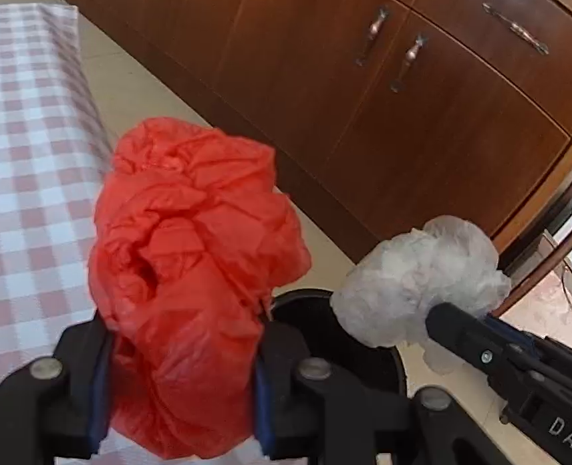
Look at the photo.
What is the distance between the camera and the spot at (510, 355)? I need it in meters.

roughly 0.144 m

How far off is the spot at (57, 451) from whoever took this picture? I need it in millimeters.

roughly 61 mm

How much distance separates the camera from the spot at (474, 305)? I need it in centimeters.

roughly 18.5 cm

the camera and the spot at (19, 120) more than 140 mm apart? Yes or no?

yes

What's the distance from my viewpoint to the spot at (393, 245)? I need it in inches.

roughly 7.8 in

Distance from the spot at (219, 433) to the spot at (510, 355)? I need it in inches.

roughly 4.8 in

